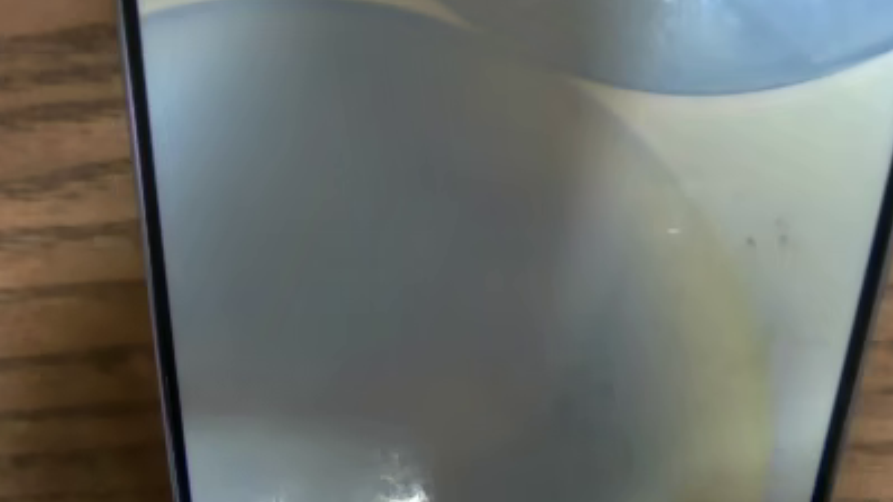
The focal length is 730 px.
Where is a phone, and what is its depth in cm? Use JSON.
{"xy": [527, 133], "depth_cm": 6.7}
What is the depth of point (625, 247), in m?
0.071
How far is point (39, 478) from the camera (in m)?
0.092
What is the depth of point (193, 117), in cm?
6.7
